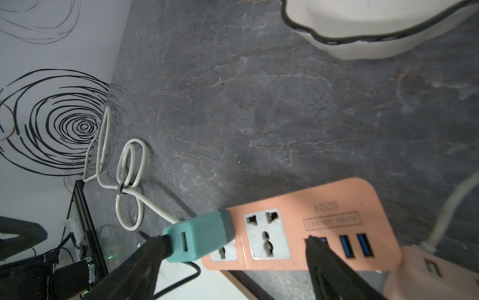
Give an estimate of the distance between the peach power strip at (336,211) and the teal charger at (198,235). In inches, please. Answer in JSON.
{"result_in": 3.8}
